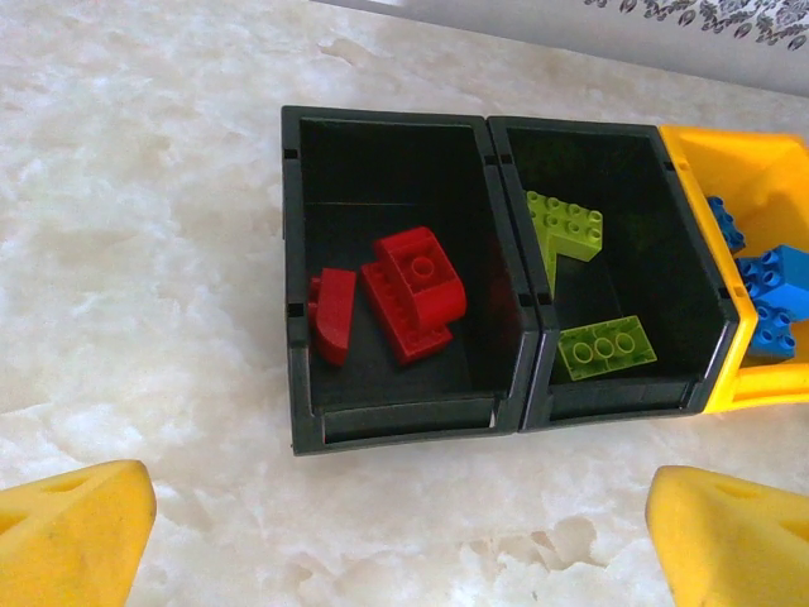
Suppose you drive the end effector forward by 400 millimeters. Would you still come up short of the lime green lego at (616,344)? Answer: no
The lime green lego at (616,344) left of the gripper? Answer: no
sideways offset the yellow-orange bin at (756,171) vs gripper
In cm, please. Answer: My estimate is 26.0 centimeters to the right.
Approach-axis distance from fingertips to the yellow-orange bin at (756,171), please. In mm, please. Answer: The yellow-orange bin at (756,171): 299 millimeters.
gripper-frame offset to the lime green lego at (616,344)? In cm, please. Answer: Move 13.5 centimeters to the right, 8.5 centimeters down and 20.1 centimeters forward.
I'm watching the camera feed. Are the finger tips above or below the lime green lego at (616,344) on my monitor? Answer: In the image, the finger tips are below the lime green lego at (616,344).
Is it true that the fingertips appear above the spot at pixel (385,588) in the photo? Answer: Yes.
